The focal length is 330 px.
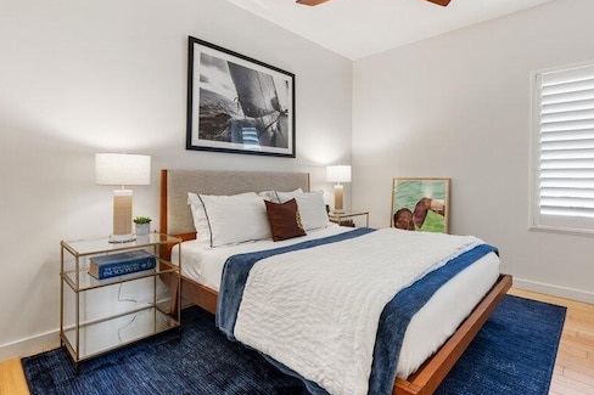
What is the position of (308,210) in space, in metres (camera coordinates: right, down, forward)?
(0.13, 0.12, 3.18)

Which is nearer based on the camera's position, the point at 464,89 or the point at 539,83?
the point at 539,83

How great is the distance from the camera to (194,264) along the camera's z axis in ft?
8.27

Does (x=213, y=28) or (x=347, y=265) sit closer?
(x=347, y=265)

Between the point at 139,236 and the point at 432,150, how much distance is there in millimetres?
3177

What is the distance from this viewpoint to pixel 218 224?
8.62 feet

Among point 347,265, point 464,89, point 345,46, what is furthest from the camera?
point 345,46

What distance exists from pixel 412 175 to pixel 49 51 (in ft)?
11.8

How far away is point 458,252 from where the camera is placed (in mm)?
2207

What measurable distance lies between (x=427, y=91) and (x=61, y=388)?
163 inches

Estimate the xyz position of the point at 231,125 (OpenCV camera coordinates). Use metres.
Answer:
(-0.62, -0.71, 3.32)

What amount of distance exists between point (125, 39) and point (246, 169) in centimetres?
147

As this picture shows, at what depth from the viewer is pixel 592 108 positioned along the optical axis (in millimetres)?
2709

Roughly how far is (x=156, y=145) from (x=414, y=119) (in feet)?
9.59

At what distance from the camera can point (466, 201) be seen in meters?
3.59

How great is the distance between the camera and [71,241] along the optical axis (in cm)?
245

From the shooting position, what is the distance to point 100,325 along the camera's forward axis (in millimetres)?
2590

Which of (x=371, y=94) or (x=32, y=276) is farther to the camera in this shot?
(x=371, y=94)

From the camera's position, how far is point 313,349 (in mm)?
1587

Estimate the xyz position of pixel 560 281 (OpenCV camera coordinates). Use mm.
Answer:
(2541, 809, 2992)

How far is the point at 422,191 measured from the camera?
3917 millimetres

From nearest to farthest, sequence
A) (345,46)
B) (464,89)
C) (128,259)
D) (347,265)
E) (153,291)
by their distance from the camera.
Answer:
1. (347,265)
2. (128,259)
3. (153,291)
4. (464,89)
5. (345,46)

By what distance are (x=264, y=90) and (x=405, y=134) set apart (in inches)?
73.1
